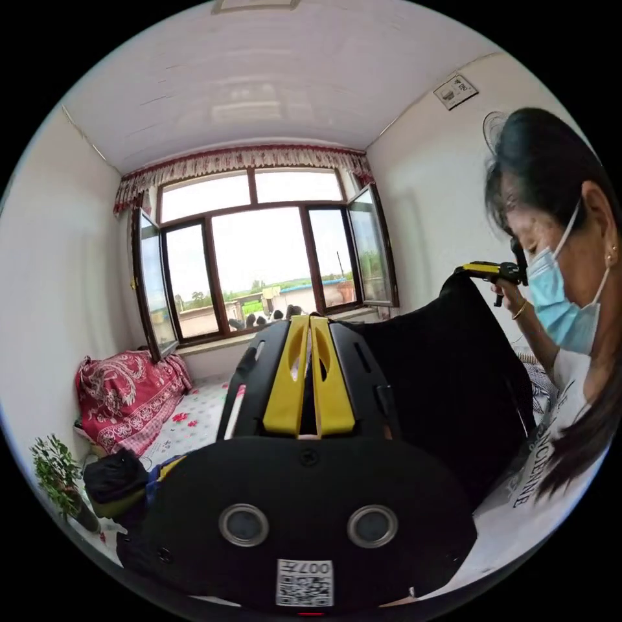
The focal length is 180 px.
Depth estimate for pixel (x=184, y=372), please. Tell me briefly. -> Estimated at 1.57m.
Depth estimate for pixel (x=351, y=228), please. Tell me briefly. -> Estimated at 2.36m.
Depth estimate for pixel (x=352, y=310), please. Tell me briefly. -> Estimated at 2.48m.
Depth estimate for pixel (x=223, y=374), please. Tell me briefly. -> Estimated at 1.84m.
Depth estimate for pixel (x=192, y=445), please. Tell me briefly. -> Estimated at 0.83m.
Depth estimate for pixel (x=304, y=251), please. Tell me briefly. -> Estimated at 2.22m.
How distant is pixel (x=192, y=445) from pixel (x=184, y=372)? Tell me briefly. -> approx 0.97m
